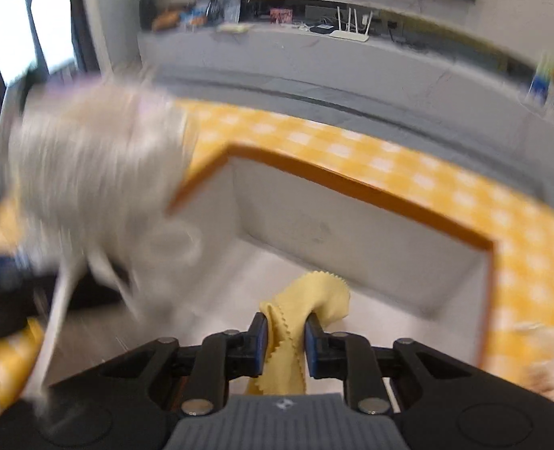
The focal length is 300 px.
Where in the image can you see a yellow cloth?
[307,299]

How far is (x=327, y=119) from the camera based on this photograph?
1.307 metres

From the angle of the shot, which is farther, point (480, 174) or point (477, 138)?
point (477, 138)

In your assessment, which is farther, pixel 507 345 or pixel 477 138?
pixel 477 138

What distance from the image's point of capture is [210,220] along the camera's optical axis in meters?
0.253

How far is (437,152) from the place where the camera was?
1146 millimetres

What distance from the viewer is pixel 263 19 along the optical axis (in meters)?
1.669

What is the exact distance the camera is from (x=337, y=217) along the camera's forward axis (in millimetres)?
224

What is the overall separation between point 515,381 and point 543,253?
20.0cm

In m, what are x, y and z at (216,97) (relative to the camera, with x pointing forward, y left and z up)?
(1.522, 0.330, 0.701)

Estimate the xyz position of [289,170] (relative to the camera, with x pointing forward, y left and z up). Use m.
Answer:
(0.218, -0.009, 0.040)

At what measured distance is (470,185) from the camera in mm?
371

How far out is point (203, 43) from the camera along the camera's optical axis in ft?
5.631

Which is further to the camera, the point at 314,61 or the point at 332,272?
the point at 314,61

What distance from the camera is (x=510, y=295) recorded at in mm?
250

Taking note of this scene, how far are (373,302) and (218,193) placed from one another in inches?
6.47

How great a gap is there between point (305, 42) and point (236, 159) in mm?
1533

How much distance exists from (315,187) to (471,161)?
1255mm

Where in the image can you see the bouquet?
(91,163)
